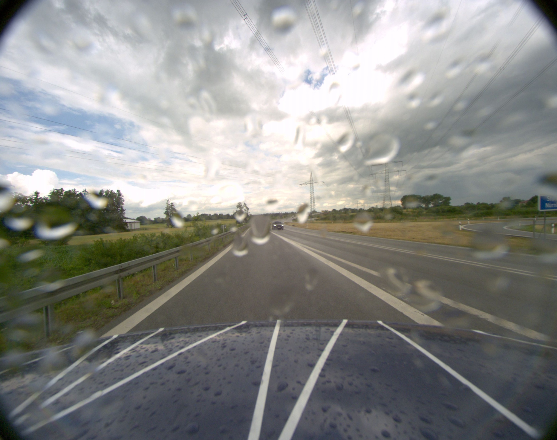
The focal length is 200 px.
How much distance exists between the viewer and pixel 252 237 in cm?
2027

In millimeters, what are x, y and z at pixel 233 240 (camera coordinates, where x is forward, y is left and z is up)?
(17096, 3995, -1602)

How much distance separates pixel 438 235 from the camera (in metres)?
19.0

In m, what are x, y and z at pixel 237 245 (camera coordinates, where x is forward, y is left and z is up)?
(13.48, 2.91, -1.61)

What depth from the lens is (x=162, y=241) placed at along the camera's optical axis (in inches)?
526

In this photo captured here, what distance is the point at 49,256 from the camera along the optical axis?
27.7 metres

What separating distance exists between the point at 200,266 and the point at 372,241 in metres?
12.4

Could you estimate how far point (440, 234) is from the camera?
20.1 meters

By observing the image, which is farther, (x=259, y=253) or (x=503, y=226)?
(x=503, y=226)

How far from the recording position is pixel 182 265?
8282 millimetres

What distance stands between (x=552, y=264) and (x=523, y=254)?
2.68 meters

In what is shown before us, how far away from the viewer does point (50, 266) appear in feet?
23.8

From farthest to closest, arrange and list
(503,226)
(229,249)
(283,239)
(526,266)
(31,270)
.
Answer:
(503,226), (283,239), (229,249), (31,270), (526,266)

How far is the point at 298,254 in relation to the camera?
9.14m

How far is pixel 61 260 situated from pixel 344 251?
31482mm

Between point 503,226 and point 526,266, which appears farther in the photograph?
point 503,226

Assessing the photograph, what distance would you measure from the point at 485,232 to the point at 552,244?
1012cm

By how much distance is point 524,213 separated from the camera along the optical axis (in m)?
70.1

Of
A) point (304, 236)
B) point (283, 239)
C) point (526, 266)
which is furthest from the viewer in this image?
point (304, 236)

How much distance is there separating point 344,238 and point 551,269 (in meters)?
11.8

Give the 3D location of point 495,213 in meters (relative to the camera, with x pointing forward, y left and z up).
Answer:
(74.08, -81.60, 3.26)

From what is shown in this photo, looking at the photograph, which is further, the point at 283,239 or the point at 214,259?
the point at 283,239

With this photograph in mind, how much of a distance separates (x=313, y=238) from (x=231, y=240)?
7.26 m
